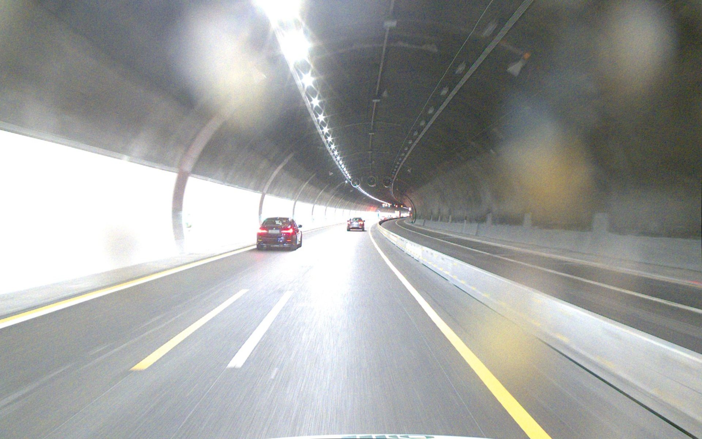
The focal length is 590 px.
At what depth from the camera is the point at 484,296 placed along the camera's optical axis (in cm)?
1079

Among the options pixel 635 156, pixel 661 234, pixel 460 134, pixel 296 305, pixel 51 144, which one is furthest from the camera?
pixel 460 134

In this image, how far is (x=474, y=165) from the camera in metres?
42.2

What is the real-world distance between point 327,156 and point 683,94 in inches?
1695

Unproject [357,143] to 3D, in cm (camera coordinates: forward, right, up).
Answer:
(5499, 8, 644)

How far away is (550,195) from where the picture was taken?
29508 millimetres

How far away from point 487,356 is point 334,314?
11.0 feet

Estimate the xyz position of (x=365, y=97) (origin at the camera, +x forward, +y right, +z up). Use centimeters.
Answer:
(3412, 52, 654)

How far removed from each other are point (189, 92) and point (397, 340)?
13.9 m

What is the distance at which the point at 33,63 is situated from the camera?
11.0m

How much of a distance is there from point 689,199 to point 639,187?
296 centimetres

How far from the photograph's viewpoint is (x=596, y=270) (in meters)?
17.3

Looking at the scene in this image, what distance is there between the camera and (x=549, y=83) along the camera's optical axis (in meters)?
21.7

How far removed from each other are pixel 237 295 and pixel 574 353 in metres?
6.95

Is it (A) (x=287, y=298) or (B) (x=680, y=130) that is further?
(B) (x=680, y=130)

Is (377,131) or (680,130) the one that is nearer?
(680,130)

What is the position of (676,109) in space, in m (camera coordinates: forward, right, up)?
(16.61, 8.99, 2.85)

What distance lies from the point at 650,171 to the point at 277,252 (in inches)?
579

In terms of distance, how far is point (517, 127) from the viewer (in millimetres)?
28500

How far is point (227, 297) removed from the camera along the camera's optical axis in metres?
11.6

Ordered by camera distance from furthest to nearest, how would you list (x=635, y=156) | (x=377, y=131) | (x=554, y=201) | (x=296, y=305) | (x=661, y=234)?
(x=377, y=131) → (x=554, y=201) → (x=635, y=156) → (x=661, y=234) → (x=296, y=305)

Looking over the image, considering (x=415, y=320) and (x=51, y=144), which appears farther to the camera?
(x=51, y=144)

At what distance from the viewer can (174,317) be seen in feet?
29.5
